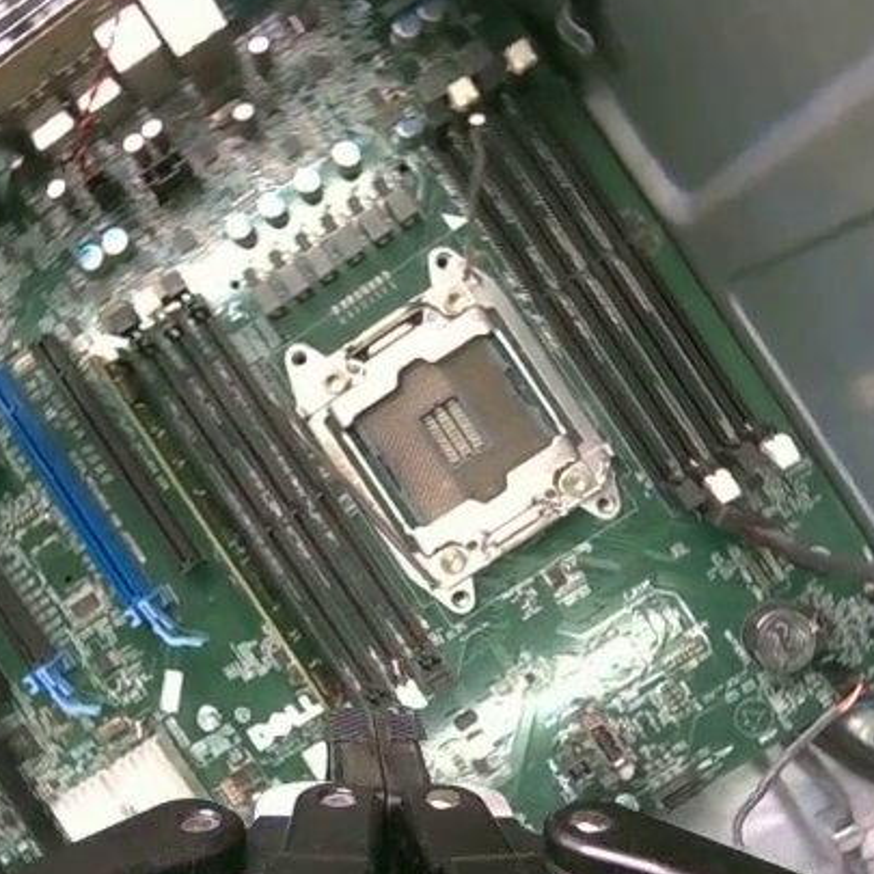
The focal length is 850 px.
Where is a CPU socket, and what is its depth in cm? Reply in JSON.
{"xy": [462, 439], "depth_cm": 27.8}
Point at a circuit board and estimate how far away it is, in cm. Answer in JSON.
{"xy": [592, 670], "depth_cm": 28.0}
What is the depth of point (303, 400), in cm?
28.1
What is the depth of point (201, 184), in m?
0.283
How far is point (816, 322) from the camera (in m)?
0.230
